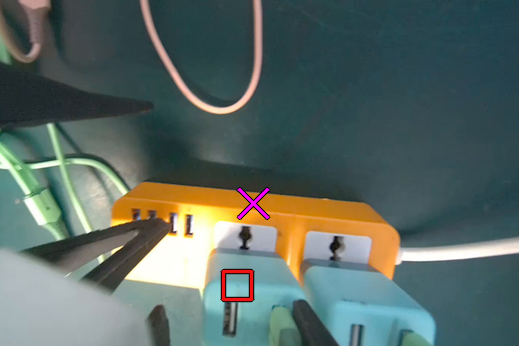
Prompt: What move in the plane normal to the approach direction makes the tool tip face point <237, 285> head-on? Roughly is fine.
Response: 0 cm to the right and 1 cm up

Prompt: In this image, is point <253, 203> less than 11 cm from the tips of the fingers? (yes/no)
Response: yes

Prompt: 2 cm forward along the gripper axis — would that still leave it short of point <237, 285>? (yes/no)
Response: no

